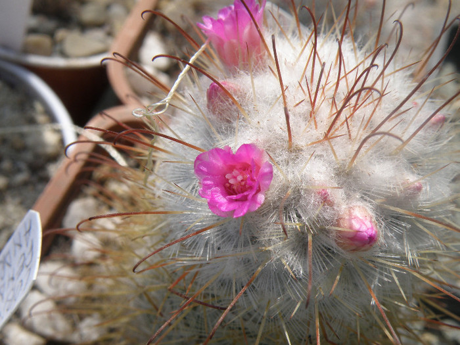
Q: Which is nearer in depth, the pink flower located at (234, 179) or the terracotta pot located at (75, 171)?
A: pink flower
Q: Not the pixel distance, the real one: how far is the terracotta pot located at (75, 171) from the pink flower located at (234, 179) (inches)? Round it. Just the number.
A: 3
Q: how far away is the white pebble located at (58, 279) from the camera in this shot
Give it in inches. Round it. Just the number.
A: 7
